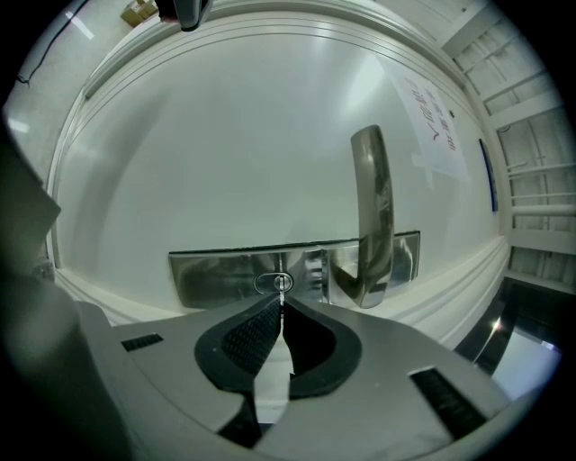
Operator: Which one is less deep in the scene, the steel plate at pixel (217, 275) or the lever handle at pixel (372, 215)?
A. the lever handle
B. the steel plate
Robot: A
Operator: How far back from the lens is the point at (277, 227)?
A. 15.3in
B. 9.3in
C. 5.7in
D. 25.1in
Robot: C
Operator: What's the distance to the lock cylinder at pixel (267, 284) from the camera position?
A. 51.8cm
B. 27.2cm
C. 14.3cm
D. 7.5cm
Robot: C
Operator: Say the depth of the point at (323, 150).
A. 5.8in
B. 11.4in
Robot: A
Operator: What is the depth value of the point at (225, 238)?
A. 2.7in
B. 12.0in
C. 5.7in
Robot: C
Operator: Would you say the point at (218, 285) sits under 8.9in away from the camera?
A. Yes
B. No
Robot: A
